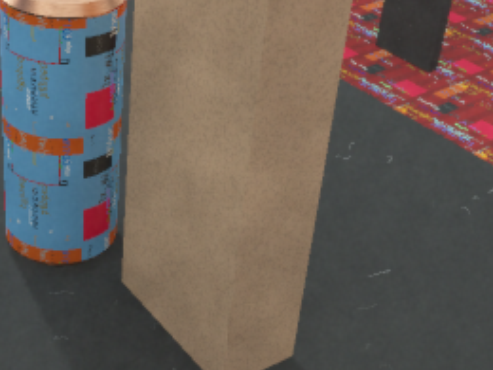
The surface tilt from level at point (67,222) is 90°.
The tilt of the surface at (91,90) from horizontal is 90°.
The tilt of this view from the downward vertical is 57°.
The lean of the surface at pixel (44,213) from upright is 0°.
